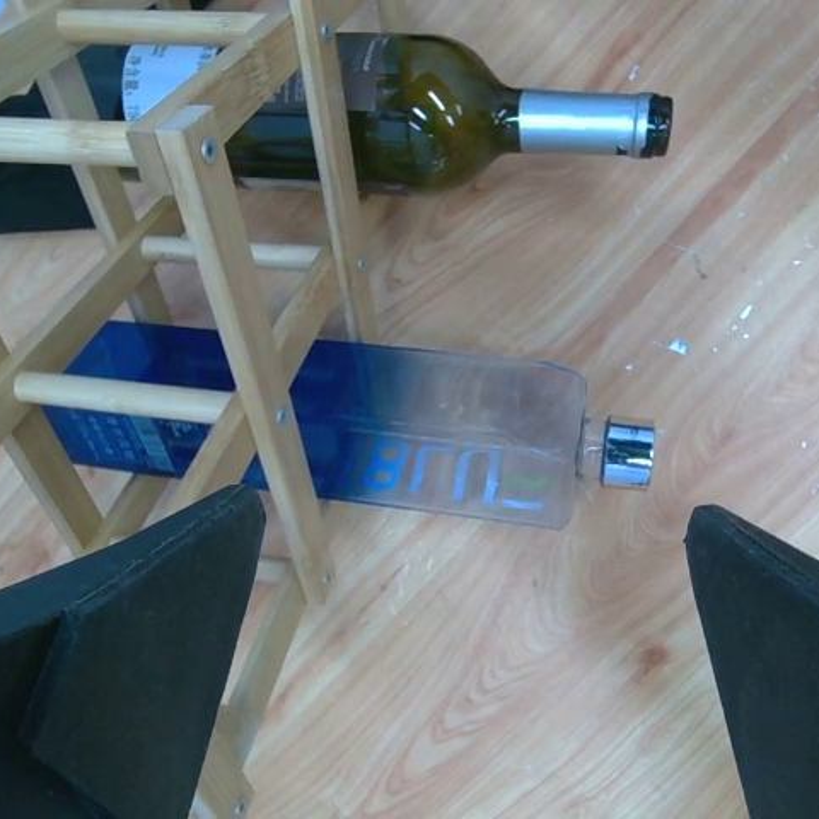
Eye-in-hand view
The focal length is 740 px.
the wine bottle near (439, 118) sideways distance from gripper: Left by 2.0 cm
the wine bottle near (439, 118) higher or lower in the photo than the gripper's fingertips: Higher
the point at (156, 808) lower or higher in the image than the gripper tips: Lower
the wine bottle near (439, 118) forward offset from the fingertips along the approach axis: 23.8 cm
